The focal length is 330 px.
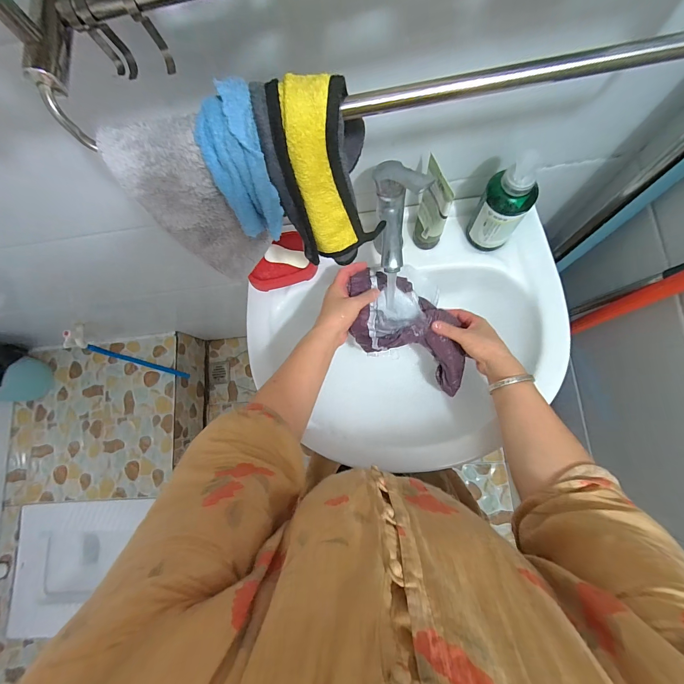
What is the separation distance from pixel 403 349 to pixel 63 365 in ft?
4.848

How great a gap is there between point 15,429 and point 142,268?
0.886 meters

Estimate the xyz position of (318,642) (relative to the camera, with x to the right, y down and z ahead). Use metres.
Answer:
(-0.013, 0.159, 0.171)

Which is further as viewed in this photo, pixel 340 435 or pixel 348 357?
pixel 348 357

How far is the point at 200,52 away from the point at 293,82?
187mm

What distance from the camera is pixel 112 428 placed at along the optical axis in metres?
1.314

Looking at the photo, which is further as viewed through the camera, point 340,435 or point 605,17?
point 340,435

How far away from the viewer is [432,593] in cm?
21.5

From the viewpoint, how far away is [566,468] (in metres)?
0.346

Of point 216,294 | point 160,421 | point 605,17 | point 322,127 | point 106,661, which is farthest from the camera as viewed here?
point 216,294

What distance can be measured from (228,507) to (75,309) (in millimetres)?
1432

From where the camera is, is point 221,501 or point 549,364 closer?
point 221,501

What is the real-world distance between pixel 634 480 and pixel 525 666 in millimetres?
603

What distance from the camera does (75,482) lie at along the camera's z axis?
1295 mm

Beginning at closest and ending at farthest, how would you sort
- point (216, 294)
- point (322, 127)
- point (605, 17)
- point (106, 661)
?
point (106, 661) → point (322, 127) → point (605, 17) → point (216, 294)

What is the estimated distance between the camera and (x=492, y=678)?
0.165 m

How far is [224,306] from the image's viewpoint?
1.590 m

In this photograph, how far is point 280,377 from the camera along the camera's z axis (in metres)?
0.412

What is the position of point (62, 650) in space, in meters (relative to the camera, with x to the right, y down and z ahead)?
(-0.128, 0.142, 0.150)

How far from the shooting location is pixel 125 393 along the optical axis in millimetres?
1320

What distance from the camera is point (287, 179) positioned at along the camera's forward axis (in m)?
0.271

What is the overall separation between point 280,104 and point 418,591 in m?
0.345

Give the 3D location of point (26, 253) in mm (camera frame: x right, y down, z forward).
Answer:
(-1105, -311, 1140)
